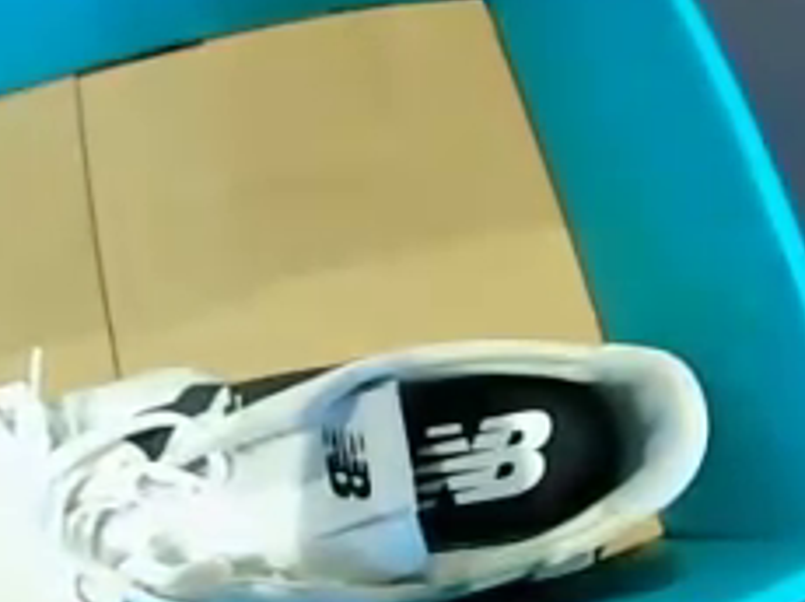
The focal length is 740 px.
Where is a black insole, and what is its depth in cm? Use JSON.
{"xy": [516, 453], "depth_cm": 26.3}
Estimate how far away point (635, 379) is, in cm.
21.2
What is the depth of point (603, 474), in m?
0.261
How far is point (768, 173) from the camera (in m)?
0.200
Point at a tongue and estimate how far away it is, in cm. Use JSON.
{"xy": [327, 488], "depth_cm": 19.1}
